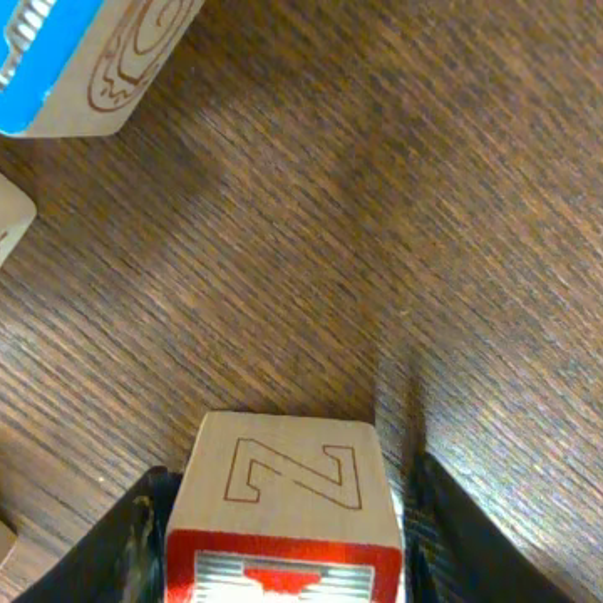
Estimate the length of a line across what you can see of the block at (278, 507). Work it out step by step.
Actual size ≈ 2.9 cm
Endpoints: (175, 507), (392, 507)
Size in the image = 392 − 175 = 217 px
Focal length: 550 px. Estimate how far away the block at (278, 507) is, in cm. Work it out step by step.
Distance from the camera = focal length × actual size ÷ size in the image = 550 × 2.9 ÷ 217 = 7.4 cm
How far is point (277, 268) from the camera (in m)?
0.088
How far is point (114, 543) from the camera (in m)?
0.068
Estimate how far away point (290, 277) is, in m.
0.088
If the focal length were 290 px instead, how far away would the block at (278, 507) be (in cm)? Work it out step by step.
Distance from the camera = focal length × actual size ÷ size in the image = 290 × 2.9 ÷ 217 = 3.9 cm
